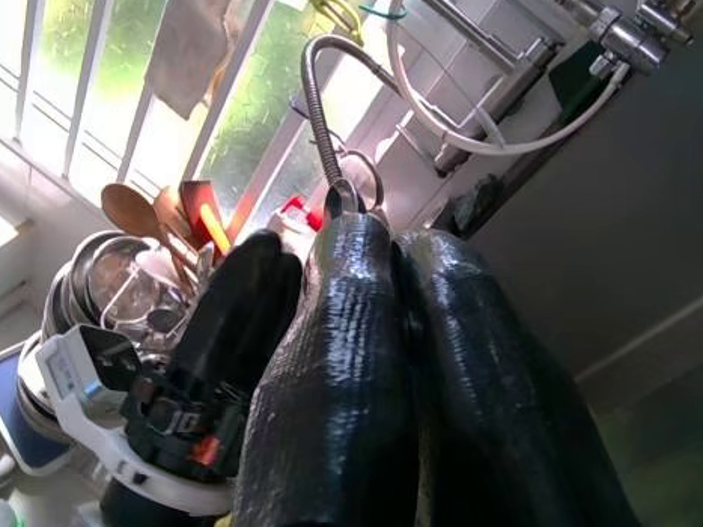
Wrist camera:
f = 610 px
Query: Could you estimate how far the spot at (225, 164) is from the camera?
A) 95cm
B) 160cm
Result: A
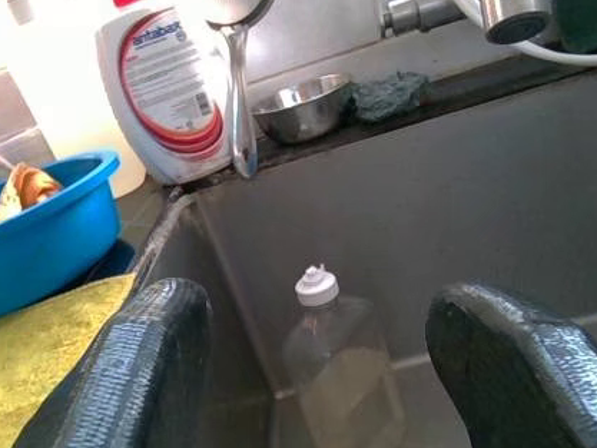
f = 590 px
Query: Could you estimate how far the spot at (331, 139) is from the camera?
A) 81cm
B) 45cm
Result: B
